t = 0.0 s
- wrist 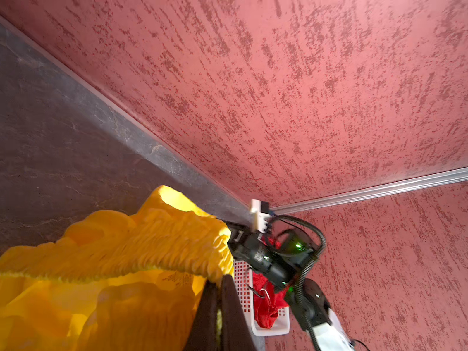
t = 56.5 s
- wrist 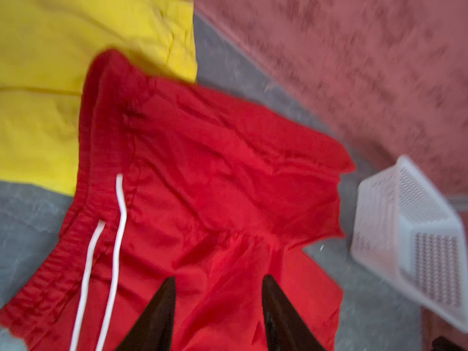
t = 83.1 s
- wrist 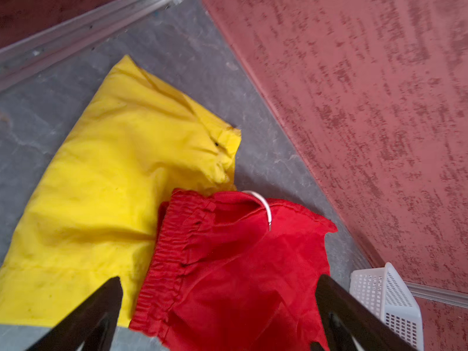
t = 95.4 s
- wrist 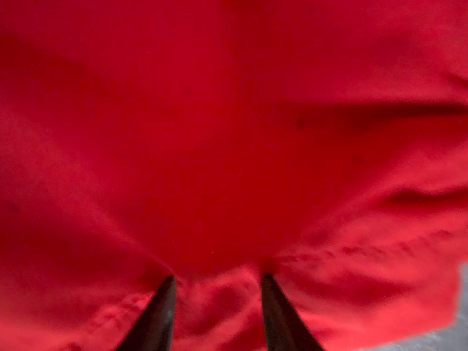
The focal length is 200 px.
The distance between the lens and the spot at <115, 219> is 0.075 m.
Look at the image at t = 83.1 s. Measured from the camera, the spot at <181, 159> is 0.290 m away.
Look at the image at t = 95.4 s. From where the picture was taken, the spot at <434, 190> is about 0.079 m away.
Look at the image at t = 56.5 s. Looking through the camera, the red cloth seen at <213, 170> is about 0.309 m away.
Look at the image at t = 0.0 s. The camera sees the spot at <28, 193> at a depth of 0.268 m.
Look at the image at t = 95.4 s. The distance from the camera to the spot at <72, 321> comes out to 0.087 m.
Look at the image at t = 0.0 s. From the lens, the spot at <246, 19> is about 0.325 m away.
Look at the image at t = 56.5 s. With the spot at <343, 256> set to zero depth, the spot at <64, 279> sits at -0.297 m.
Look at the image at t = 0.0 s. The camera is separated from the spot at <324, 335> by 0.393 m.
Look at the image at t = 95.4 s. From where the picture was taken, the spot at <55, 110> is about 0.057 m away.
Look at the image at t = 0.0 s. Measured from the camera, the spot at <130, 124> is 0.466 m away.
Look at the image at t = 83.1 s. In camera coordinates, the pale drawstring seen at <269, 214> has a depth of 0.347 m.
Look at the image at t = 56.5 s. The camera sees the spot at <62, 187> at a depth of 0.202 m.
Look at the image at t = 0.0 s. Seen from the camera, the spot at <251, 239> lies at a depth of 0.436 m.
